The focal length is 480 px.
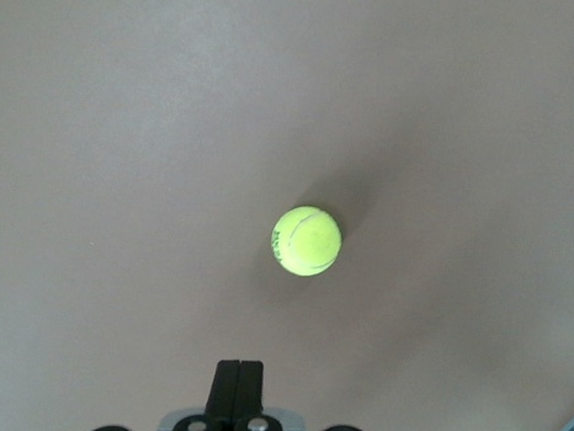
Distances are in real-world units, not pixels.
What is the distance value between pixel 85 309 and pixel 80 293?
0.062 feet

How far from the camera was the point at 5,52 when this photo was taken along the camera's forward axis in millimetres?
437

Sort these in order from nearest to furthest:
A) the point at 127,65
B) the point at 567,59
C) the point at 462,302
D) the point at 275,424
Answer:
the point at 275,424 → the point at 127,65 → the point at 567,59 → the point at 462,302

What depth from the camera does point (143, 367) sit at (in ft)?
1.728

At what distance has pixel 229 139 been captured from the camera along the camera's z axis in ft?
1.553

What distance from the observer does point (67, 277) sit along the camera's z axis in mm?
495

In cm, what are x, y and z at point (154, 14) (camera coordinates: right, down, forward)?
(-12.5, -18.9, 43.9)

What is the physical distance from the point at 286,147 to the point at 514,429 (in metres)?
0.435

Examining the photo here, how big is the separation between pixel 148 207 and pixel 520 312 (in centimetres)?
42.3

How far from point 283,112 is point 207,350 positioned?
27.1 cm

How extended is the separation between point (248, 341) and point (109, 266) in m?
0.171

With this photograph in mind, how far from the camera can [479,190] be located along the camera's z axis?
1.657ft

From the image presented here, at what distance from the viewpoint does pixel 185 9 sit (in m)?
0.440

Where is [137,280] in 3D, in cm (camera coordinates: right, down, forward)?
(-15.9, 6.9, 50.2)

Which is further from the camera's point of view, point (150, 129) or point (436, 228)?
point (436, 228)

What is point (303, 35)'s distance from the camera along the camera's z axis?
17.89 inches

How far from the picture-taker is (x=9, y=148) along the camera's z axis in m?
0.459

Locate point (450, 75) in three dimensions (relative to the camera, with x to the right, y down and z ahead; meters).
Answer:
(0.161, -0.138, 0.474)

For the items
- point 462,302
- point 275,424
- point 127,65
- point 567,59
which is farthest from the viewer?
point 462,302

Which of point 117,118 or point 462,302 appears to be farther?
point 462,302

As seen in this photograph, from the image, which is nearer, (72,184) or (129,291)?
(72,184)

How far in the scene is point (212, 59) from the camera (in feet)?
1.487

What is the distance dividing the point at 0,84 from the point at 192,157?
0.196 m
